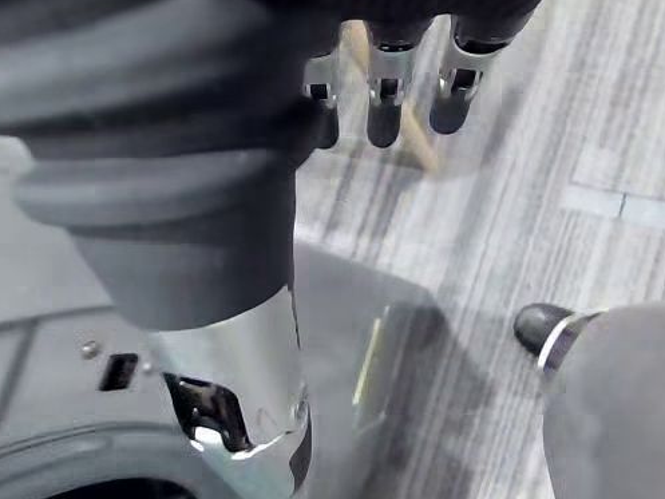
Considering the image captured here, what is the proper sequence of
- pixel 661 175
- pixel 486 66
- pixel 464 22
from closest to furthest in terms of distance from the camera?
pixel 464 22, pixel 486 66, pixel 661 175

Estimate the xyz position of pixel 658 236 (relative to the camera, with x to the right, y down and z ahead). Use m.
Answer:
(0.414, -0.017, 0.499)

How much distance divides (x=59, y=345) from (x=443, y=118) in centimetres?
19.2

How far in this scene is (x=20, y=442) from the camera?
0.156 meters

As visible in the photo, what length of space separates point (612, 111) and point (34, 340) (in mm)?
682

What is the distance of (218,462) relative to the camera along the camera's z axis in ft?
0.238

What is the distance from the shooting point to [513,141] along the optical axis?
0.599 m

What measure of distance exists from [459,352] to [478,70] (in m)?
0.499

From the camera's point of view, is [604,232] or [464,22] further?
[604,232]

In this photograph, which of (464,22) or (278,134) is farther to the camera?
(464,22)

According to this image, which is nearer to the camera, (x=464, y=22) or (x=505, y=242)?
(x=464, y=22)

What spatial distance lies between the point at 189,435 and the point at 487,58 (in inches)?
5.22

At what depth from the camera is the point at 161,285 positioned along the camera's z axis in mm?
56

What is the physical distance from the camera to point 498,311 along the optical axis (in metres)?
0.561

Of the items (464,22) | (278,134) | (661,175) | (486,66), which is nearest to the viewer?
(278,134)

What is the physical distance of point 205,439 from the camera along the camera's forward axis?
0.228 ft

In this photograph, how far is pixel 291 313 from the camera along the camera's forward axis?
0.070m

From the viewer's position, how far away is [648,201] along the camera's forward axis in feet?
1.677

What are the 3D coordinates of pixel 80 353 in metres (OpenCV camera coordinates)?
(-0.109, 0.045, 0.177)

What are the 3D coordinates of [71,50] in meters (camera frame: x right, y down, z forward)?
(-0.028, -0.021, 0.042)

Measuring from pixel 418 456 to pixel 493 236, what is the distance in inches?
13.04

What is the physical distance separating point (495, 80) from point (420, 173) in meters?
0.188

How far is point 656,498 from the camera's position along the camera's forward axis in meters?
0.146
